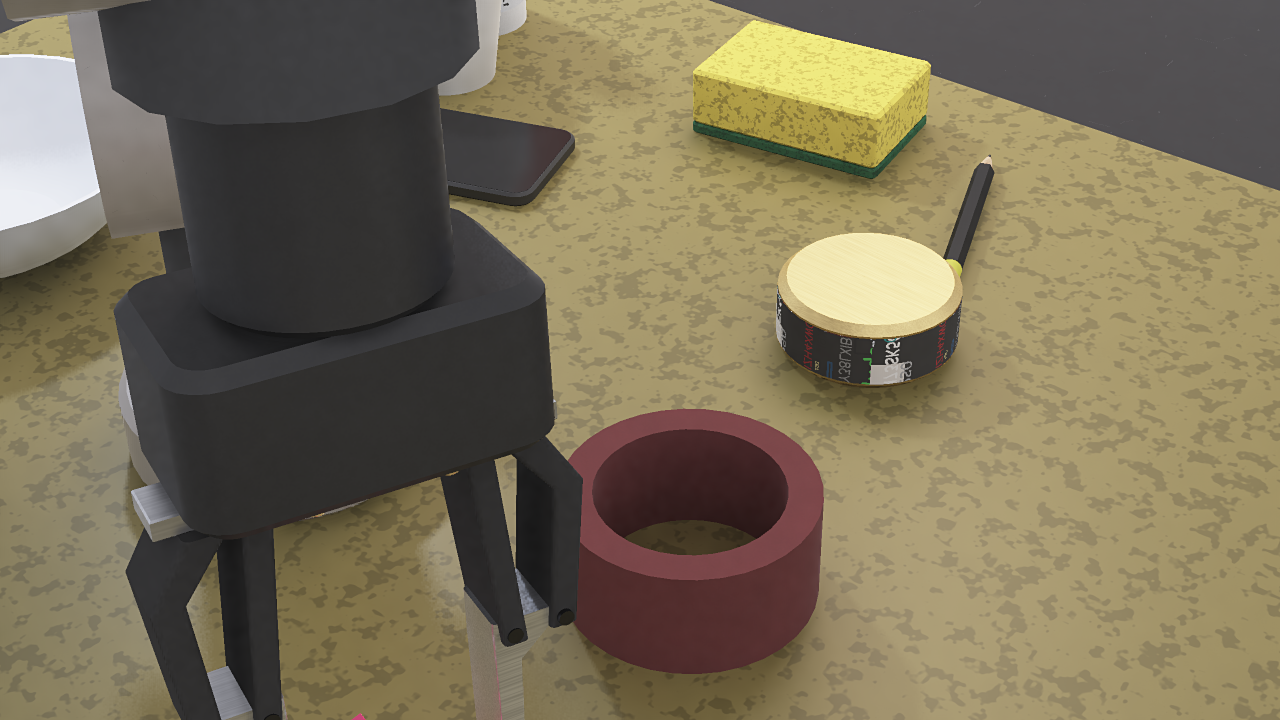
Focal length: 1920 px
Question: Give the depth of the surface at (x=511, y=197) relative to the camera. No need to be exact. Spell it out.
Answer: One hundred centimetres

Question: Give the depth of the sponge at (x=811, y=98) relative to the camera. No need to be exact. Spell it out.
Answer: One hundred two centimetres

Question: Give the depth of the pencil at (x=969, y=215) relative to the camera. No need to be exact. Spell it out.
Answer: Ninety-seven centimetres

